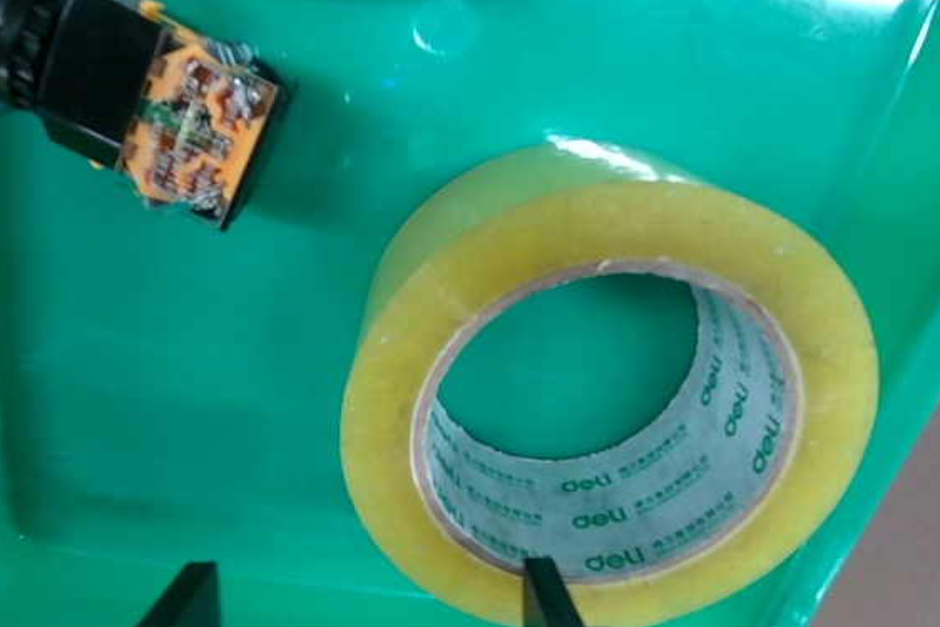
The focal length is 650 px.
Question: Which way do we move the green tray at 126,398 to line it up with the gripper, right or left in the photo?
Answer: right

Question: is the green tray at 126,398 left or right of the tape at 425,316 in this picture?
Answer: left

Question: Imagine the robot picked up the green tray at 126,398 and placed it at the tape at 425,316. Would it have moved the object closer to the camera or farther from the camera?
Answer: closer

